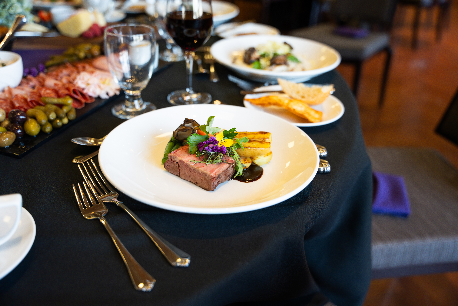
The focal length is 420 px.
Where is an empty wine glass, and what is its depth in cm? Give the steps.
Pixel: (131, 65)
Opposite edges: (129, 24), (133, 117)
Span in pixels = √((133 − 129)² + (117 − 24)²) = 93 px
True span ≈ 14.5 cm
Distance = focal length × true span / span in pixels = 420 × 14.5 / 93 = 65.5 cm
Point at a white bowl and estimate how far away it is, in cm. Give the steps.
Pixel: (299, 46)
Opposite edges: (211, 51), (340, 60)
Span in pixels = √((340 − 211)² + (60 − 51)²) = 129 px
True span ≈ 28.8 cm
Distance = focal length × true span / span in pixels = 420 × 28.8 / 129 = 93.8 cm
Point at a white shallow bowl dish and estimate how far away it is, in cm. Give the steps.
Pixel: (182, 196)
Opposite edges: (98, 159), (318, 163)
Span in pixels = √((318 − 98)² + (163 − 159)²) = 220 px
True span ≈ 27.9 cm
Distance = focal length × true span / span in pixels = 420 × 27.9 / 220 = 53.3 cm
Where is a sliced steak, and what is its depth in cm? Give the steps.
Pixel: (198, 169)
Opposite edges: (166, 161), (231, 175)
Span in pixels = √((231 − 166)² + (175 − 161)²) = 66 px
True span ≈ 8.2 cm
Distance = focal length × true span / span in pixels = 420 × 8.2 / 66 = 52.2 cm
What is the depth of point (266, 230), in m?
0.47
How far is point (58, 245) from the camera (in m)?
0.45
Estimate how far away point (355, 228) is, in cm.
68.1
